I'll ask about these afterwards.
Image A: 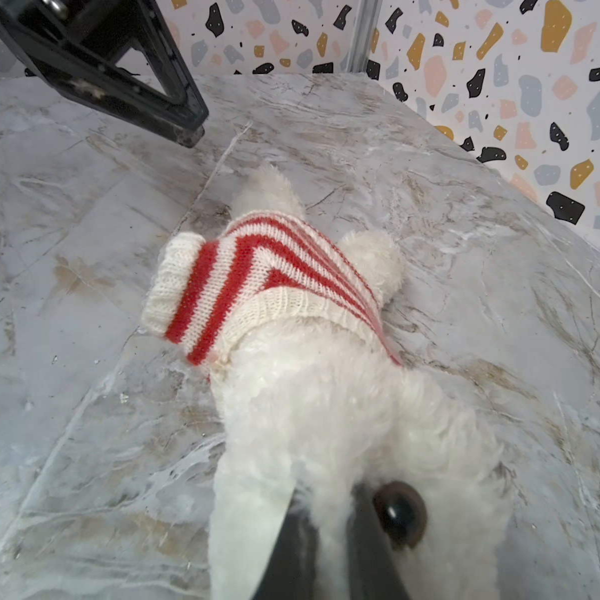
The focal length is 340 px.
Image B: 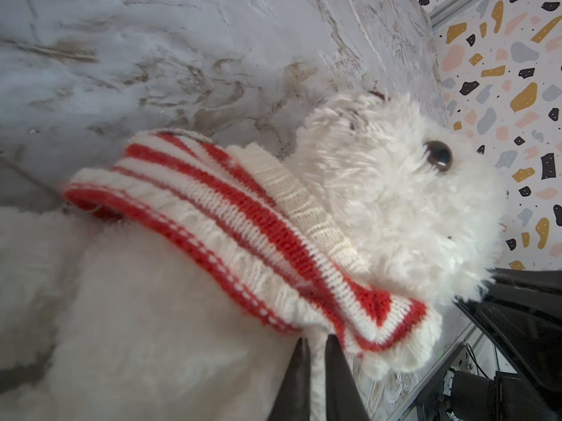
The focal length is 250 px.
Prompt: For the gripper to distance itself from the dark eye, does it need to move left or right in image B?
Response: left

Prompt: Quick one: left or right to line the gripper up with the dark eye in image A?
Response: right

